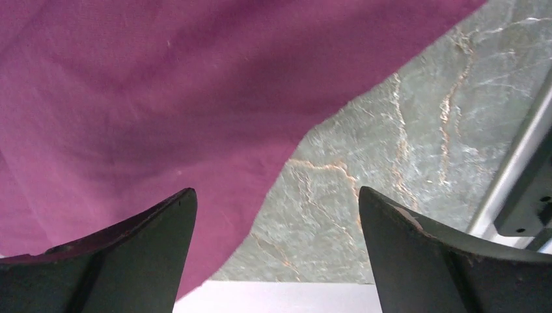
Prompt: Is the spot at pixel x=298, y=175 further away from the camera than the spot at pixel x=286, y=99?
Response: Yes.

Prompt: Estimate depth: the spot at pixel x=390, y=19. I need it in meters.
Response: 0.124 m.

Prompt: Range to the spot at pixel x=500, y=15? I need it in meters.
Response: 0.122 m.

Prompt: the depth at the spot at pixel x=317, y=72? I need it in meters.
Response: 0.144 m.

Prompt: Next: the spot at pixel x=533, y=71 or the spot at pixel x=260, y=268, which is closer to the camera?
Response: The spot at pixel x=533, y=71.

